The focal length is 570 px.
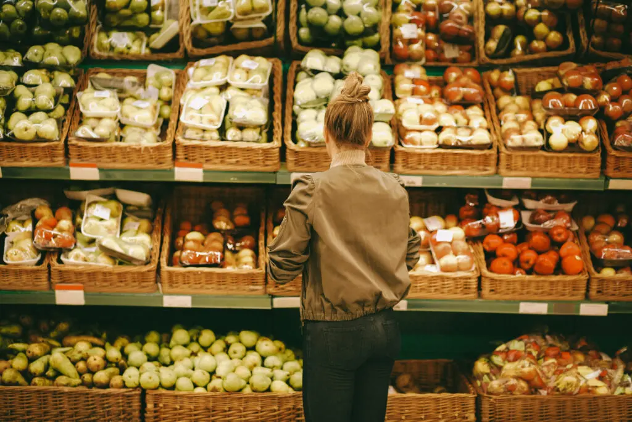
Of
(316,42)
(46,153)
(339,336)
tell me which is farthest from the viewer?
(316,42)

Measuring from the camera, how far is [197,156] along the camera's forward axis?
8.30 ft

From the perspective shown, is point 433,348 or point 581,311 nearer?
point 581,311

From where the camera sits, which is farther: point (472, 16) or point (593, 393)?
point (472, 16)

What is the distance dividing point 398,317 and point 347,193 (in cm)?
176

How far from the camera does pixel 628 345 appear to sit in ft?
9.85

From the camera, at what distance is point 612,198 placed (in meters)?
3.21

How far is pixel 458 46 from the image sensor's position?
308cm

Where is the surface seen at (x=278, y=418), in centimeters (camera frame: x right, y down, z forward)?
(-17, 93, 255)

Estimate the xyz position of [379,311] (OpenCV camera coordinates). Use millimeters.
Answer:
(202, 321, 1811)

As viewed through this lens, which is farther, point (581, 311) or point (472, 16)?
point (472, 16)

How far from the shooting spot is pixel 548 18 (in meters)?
3.00

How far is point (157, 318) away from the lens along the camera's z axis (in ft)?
10.6

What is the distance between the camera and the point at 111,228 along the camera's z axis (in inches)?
107

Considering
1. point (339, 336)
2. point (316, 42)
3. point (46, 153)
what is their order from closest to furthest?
point (339, 336) → point (46, 153) → point (316, 42)

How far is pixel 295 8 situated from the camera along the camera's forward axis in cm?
293

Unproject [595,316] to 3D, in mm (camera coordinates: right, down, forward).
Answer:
(1646, 622, 3342)

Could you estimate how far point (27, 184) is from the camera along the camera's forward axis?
3113mm

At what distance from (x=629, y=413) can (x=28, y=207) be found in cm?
304

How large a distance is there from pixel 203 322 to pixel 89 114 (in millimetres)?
1321

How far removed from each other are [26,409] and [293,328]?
1398 millimetres

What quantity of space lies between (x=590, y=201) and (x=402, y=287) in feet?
6.17

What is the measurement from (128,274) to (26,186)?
1013 millimetres
